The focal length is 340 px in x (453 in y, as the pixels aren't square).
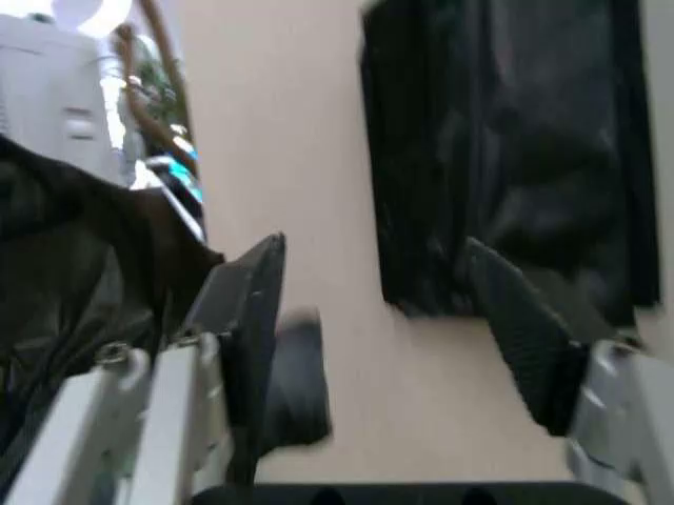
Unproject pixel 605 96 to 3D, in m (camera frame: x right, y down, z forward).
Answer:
(0.242, -0.104, 0.297)

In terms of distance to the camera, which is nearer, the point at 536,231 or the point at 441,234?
the point at 536,231

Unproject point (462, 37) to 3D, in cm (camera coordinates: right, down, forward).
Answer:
(15.1, -18.5, 38.8)

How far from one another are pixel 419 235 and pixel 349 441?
323mm

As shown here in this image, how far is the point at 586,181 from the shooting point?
0.314 metres

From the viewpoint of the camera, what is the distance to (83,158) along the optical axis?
1.098m

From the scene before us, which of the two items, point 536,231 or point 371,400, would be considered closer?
point 536,231

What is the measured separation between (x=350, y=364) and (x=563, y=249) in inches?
13.96

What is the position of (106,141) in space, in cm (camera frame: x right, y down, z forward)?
(-75.6, -28.6, 115.7)

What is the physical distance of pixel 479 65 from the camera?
0.377m

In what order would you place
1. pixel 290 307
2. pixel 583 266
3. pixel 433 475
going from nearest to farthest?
1. pixel 583 266
2. pixel 433 475
3. pixel 290 307

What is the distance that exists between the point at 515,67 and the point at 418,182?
0.478ft

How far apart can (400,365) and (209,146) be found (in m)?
0.498

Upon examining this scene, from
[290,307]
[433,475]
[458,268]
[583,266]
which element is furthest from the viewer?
[290,307]

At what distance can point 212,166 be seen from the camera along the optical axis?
0.710 m

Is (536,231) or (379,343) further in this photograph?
(379,343)

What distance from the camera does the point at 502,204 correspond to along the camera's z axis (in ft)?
1.227

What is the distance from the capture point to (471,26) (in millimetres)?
379

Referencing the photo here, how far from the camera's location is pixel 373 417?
579mm

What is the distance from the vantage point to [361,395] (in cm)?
58.7

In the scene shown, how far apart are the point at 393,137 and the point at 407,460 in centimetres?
38.5

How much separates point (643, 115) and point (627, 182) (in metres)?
0.047

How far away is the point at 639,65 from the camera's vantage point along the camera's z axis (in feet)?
0.961
